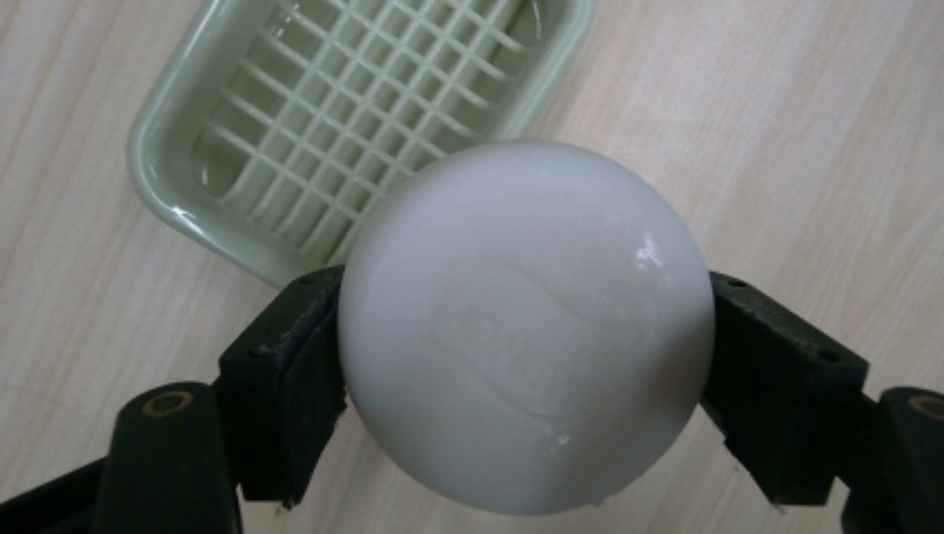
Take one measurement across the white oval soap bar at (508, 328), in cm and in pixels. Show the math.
Real size ≈ 6.1 cm
Opposite edges: (339, 328), (713, 328)
Size in pixels = 713 − 339 = 374 px
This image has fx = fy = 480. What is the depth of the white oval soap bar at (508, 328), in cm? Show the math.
Depth = focal length × real size / size in pixels = 480 × 6.1 / 374 = 7.8 cm
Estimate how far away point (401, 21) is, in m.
0.15
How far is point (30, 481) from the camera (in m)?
0.16
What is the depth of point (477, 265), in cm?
7.4
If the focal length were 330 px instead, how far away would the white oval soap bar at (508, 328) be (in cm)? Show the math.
Depth = focal length × real size / size in pixels = 330 × 6.1 / 374 = 5.4 cm
